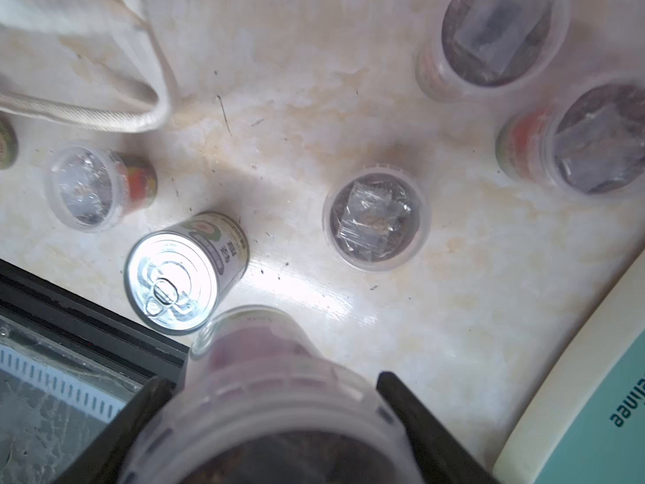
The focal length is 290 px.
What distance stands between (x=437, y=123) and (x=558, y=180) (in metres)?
0.091

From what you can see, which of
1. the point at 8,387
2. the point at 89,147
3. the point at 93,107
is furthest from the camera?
the point at 8,387

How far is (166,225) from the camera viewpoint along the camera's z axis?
276mm

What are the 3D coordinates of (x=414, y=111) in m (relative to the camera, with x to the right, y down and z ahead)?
(0.073, -0.100, 0.252)

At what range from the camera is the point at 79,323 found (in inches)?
11.73

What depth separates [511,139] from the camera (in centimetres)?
23.4

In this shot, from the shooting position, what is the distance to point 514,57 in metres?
0.188

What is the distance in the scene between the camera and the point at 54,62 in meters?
0.243

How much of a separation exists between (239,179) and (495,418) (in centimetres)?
31.4

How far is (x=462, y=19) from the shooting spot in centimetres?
18.4

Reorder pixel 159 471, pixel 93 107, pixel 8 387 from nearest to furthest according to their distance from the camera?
pixel 159 471, pixel 93 107, pixel 8 387

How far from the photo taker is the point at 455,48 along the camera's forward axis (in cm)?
18.7

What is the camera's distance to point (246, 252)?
27.3 centimetres

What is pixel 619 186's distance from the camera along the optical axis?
0.205 meters

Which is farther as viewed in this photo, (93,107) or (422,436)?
(93,107)

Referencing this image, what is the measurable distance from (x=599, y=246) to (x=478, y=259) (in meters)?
0.087

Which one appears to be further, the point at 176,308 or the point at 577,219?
the point at 577,219

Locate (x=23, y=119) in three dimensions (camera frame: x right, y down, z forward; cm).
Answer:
(-31.1, -11.9, 25.4)

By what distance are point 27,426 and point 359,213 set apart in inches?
18.99

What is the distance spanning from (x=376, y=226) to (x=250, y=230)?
0.405 ft

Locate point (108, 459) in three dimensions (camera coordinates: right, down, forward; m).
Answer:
(-0.046, 0.044, 0.059)

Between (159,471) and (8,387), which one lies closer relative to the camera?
(159,471)

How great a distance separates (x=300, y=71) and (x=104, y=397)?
1.280 ft
